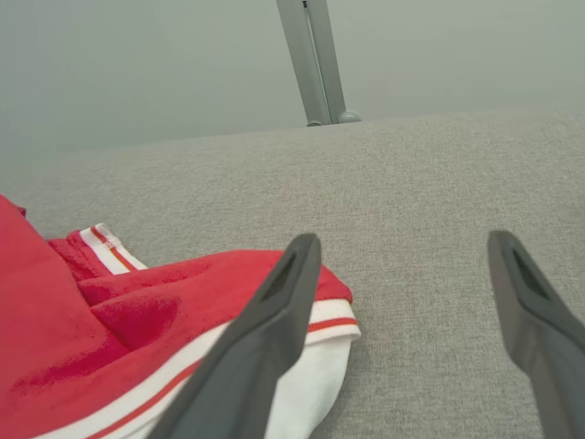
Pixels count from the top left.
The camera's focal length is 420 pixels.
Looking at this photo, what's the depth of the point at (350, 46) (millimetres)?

About 666 millimetres.

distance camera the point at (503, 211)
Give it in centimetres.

That's 25.2 centimetres.

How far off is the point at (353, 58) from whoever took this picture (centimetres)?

67.7 centimetres.

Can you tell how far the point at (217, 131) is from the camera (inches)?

That's 31.6 inches.

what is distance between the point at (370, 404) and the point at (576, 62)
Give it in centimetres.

It comes to 66.6 centimetres.

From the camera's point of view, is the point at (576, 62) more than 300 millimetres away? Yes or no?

Yes.

